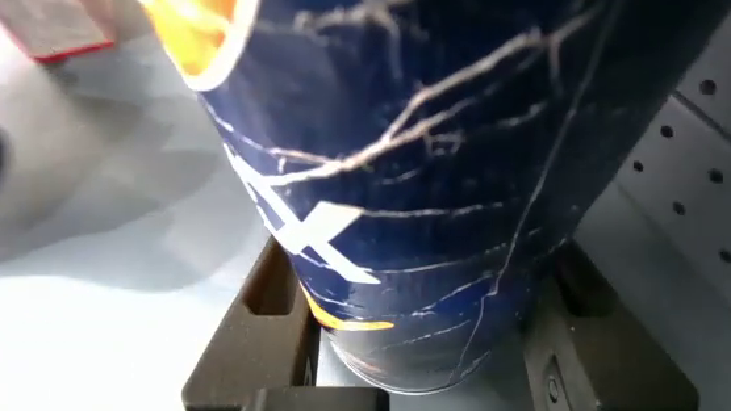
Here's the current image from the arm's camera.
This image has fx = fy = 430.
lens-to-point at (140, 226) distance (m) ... 0.222
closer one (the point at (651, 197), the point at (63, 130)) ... point at (651, 197)
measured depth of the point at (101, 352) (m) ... 0.192
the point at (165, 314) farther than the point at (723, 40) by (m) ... 0.059
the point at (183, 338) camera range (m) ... 0.194
